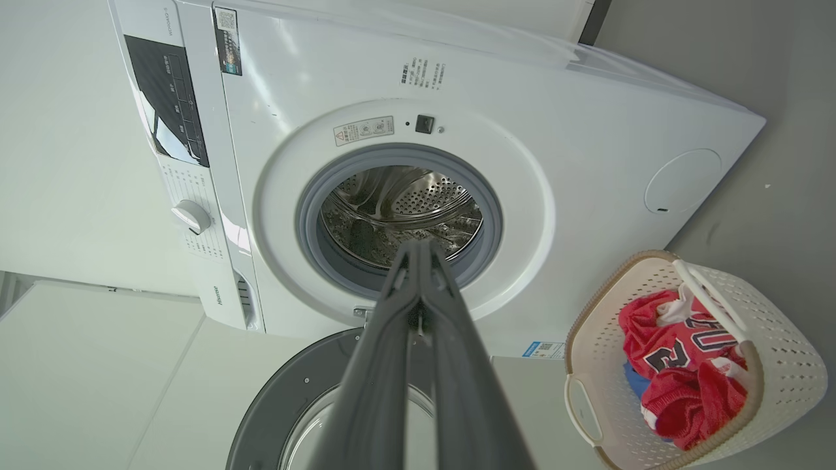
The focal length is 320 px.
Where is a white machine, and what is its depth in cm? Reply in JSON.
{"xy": [364, 125], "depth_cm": 42.5}
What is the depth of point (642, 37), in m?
0.696
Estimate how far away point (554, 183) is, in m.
0.463
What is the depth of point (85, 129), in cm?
105.2
